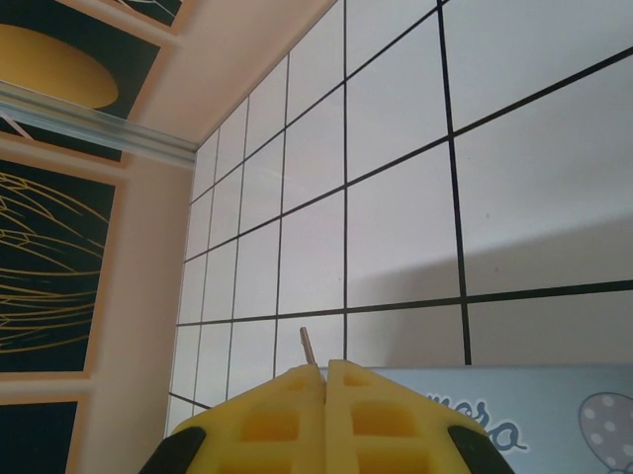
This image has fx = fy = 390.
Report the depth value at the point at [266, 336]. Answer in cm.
The camera is 37.8 centimeters from the point at [266, 336].
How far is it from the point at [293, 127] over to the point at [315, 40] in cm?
About 9.2 centimeters.
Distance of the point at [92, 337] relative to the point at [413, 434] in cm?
66.2 centimeters
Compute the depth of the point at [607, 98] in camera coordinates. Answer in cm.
It's 17.1 centimeters away.
